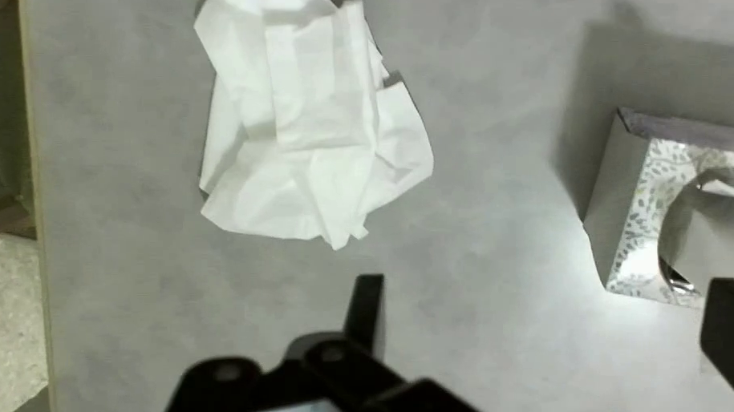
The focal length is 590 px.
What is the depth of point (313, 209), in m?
0.537
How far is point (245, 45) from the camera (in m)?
0.511
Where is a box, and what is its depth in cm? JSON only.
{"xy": [635, 247], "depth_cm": 40.2}
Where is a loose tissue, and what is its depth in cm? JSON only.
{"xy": [310, 123], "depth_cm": 49.6}
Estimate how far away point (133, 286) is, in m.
0.636
